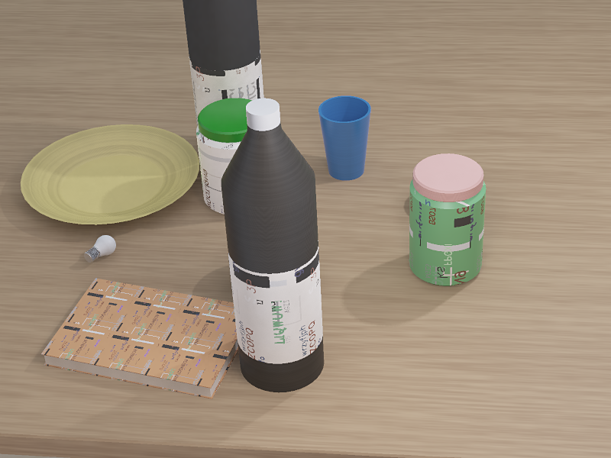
Operator: Give me the difference in range between the cup at pixel (x=345, y=135) and the book at pixel (x=147, y=338), the first being farther.
[A] 0.10 m
[B] 0.20 m
[C] 0.40 m
Robot: B
Operator: Give the 3D distance separating the book at pixel (x=147, y=338) and the jar at pixel (x=447, y=219).
[A] 0.21 m
[B] 0.08 m
[C] 0.34 m
[D] 0.13 m
Robot: C
Operator: what depth is the surface at (x=249, y=296) at
[A] 0.28 m
[B] 0.45 m
[C] 0.72 m
[D] 1.15 m
Robot: D
Operator: Distance from camera: which is greater, the jar at pixel (x=447, y=219) or the surface at (x=402, y=198)?
[A] the surface at (x=402, y=198)
[B] the jar at pixel (x=447, y=219)
Robot: A
Operator: The surface at (x=274, y=72) or the surface at (x=480, y=206), farther from camera?
[A] the surface at (x=274, y=72)
[B] the surface at (x=480, y=206)
Robot: A
